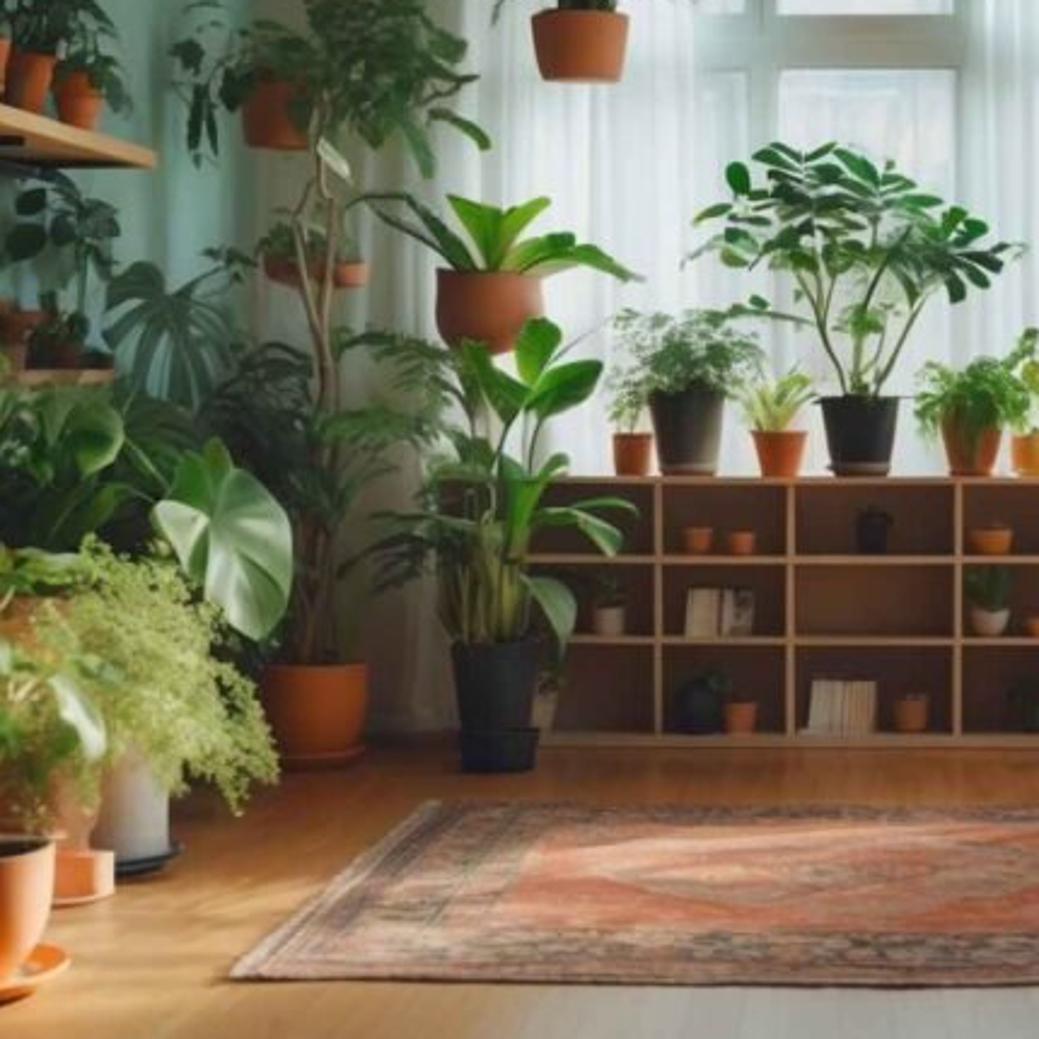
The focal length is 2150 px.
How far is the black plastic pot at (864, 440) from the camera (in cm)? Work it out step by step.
Edge pixels: (859, 394), (859, 477)
Actual size ≈ 23.8 cm
Size in pixels = 477 − 394 = 83 px
Depth = focal length × actual size / size in pixels = 2150 × 23.8 / 83 = 616.5 cm
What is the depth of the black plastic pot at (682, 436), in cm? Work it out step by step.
Edge pixels: (688, 385), (688, 476)
Actual size ≈ 26.1 cm
Size in pixels = 476 − 385 = 91 px
Depth = focal length × actual size / size in pixels = 2150 × 26.1 / 91 = 616.6 cm
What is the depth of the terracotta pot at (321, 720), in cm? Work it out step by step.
Edge pixels: (261, 697), (369, 697)
Actual size ≈ 29.3 cm
Size in pixels = 369 − 261 = 108 px
Depth = focal length × actual size / size in pixels = 2150 × 29.3 / 108 = 583.3 cm
